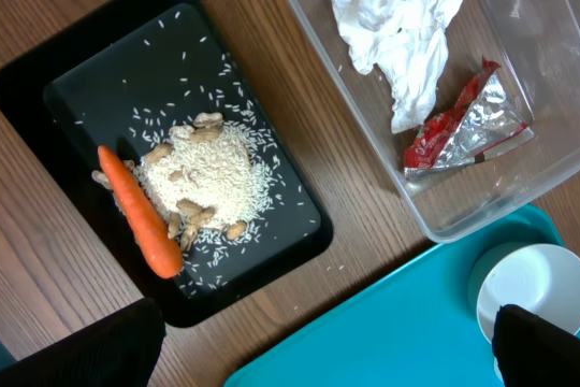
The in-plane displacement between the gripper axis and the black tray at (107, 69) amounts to 202 mm to the left and 36 mm up.
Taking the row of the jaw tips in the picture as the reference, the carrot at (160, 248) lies above it.
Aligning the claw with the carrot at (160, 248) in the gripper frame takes 158 mm to the left and 116 mm down.
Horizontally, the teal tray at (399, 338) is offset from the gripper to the right.
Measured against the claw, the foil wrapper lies right.
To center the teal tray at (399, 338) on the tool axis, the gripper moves 77 mm to the right and 244 mm down.
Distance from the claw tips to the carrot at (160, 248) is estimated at 278 mm.
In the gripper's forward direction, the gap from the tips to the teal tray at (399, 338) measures 209 mm.
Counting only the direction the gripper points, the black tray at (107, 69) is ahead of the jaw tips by 262 mm.
